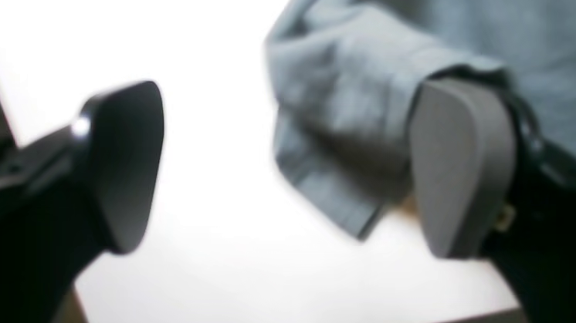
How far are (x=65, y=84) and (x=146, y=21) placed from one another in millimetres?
97

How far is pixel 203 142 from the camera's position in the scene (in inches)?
11.07

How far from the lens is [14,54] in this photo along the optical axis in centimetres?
35.0

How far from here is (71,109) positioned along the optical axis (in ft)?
1.085

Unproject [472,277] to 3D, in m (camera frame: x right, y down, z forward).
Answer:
(0.096, 0.060, 0.220)

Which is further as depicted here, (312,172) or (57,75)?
(57,75)

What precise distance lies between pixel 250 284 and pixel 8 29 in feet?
0.965

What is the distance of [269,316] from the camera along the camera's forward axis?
281 millimetres

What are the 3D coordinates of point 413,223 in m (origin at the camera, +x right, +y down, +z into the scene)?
(0.068, 0.034, 0.230)

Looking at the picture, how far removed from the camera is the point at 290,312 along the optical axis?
273 millimetres

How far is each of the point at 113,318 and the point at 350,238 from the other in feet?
0.717

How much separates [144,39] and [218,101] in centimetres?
7.4

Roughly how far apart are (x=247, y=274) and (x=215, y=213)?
0.045 m

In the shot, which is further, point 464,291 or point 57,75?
point 57,75

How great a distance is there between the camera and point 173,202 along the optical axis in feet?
0.986

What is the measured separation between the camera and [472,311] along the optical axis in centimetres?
22.3

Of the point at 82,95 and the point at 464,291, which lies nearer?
the point at 464,291

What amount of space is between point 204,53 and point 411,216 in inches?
6.37

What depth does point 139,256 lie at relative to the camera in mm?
323

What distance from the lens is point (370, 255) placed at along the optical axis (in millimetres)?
243

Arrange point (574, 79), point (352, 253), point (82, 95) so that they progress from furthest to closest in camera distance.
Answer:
1. point (82, 95)
2. point (352, 253)
3. point (574, 79)

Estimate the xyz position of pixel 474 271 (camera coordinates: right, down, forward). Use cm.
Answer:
(9.6, 5.7, 22.0)

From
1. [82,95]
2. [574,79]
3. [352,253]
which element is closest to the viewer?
[574,79]
